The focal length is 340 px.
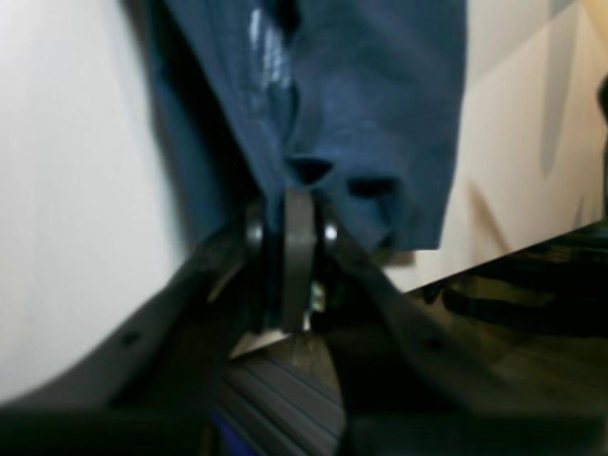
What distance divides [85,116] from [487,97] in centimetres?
33.5

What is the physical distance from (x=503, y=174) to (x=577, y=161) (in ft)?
0.769

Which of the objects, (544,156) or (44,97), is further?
(544,156)

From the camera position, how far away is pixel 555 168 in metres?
0.458

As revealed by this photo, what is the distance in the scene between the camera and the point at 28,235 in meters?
0.118

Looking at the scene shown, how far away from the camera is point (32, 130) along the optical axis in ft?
0.382

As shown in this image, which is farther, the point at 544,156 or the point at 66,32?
the point at 544,156

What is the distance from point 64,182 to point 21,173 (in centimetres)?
1.4

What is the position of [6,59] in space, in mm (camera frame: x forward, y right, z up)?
(110, -101, 57)

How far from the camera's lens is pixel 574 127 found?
19.22 inches

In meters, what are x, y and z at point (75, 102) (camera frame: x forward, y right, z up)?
(0.124, -0.086, 0.047)

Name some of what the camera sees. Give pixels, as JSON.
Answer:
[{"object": "T-shirt", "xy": [351, 107]}]

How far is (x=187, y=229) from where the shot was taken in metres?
0.148

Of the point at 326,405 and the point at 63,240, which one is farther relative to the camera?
the point at 326,405

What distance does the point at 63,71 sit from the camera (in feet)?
0.394

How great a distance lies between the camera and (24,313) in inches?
4.68

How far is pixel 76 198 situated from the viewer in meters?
0.126

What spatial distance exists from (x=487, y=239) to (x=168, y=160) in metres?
0.329
